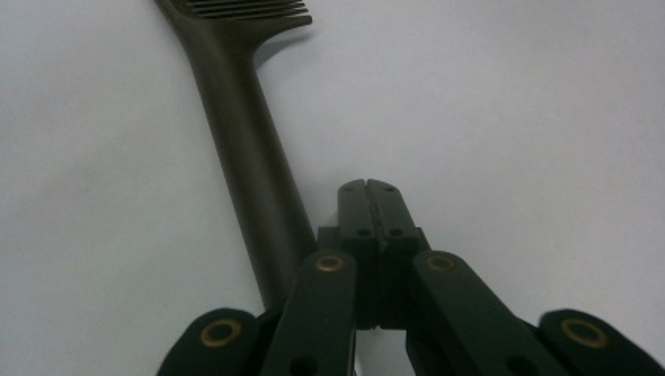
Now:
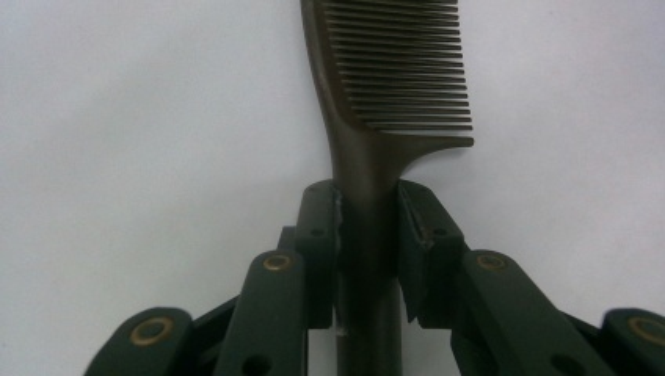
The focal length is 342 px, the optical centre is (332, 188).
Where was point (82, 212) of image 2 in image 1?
out of view
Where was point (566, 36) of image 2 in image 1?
out of view
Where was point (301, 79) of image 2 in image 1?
out of view
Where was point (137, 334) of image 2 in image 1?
on the gripper
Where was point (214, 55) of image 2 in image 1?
out of view
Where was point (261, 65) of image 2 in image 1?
out of view
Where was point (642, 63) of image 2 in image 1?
out of view
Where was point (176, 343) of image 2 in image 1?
on the gripper
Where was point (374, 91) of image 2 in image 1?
out of view
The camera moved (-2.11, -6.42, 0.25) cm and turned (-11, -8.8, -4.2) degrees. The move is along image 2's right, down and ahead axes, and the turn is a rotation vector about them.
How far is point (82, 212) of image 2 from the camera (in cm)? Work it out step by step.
Same point in image 1: out of view, so can't triangulate
Depth by eye: about 10.7 cm
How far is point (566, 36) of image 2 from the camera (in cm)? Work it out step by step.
Same point in image 1: out of view, so can't triangulate
Depth by eye: about 11.8 cm
